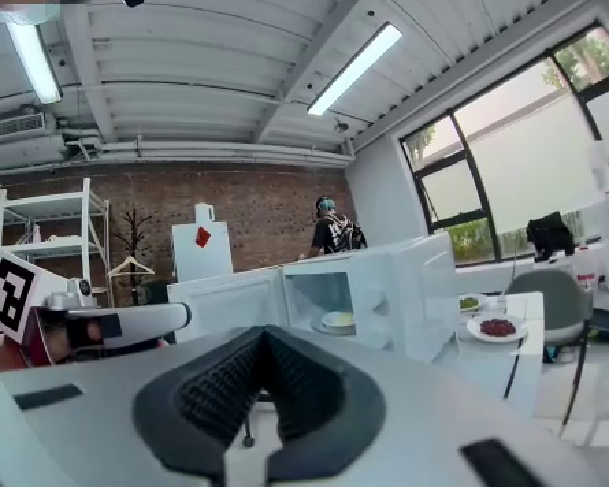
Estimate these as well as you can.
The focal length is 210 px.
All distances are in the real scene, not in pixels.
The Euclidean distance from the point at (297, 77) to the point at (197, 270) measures 205 cm.
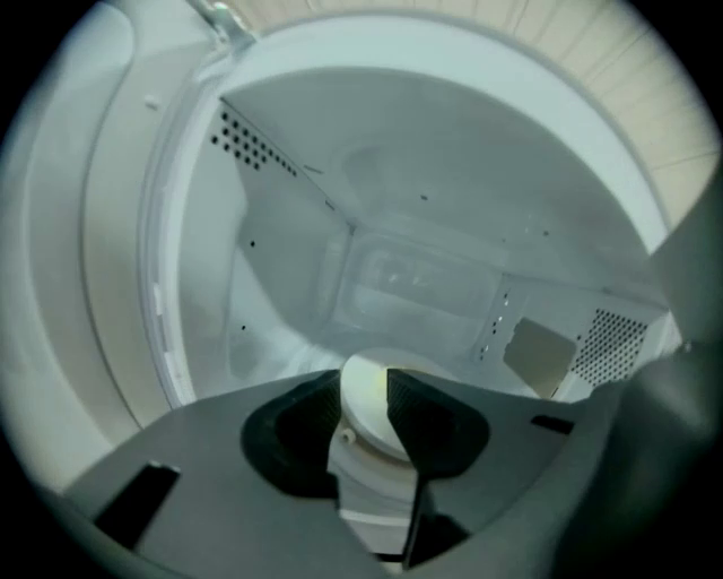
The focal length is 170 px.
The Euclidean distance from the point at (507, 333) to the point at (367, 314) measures 22 cm.
